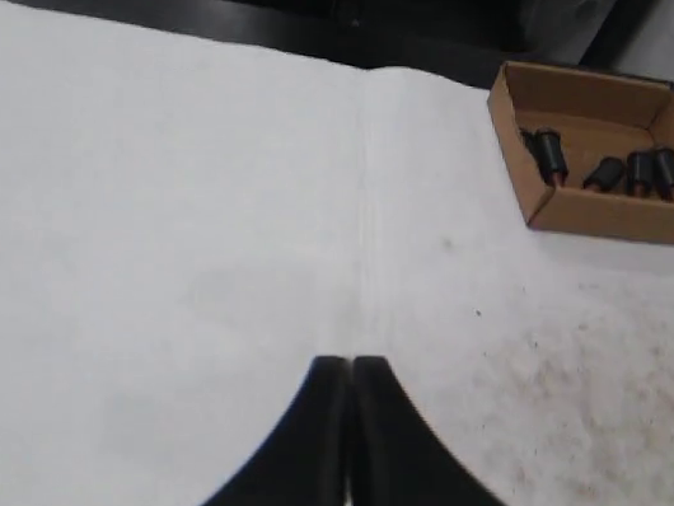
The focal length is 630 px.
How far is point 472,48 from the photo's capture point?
0.589 metres

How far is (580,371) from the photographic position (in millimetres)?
366

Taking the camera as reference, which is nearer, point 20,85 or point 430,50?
point 20,85

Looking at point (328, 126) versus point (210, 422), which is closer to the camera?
point (210, 422)

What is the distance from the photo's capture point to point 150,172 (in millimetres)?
399

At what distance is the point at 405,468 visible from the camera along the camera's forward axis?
0.079 meters

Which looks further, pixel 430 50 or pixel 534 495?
pixel 430 50

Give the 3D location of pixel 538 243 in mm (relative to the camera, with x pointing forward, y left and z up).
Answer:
(430, -138, 7)

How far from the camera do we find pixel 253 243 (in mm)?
378

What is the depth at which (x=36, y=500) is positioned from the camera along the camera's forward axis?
26.8cm

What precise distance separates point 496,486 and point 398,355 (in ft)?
0.263

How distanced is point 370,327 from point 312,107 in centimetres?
19.9

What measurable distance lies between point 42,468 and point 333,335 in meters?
0.151

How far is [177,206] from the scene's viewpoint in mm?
385

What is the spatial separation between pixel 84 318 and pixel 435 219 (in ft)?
0.744

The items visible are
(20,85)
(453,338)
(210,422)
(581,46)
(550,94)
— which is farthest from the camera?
(581,46)

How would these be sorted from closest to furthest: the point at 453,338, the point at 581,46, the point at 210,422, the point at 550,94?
the point at 210,422
the point at 453,338
the point at 550,94
the point at 581,46

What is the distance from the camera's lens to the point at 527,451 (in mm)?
327

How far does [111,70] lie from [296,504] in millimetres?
448

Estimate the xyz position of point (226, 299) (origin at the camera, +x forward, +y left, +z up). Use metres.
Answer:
(0.349, 0.061, -0.026)

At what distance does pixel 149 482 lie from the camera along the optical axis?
28.1cm

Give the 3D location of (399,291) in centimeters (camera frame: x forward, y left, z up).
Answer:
(37.8, -3.8, -2.3)

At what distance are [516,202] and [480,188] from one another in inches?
1.11
